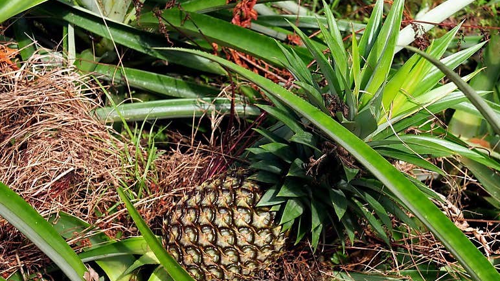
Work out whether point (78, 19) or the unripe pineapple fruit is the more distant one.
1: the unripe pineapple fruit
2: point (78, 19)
2

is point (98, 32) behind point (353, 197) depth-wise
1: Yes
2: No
1

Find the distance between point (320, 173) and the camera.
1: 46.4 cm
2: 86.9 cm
2

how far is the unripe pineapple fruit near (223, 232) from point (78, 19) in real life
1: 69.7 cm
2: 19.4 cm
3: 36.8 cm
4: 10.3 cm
3

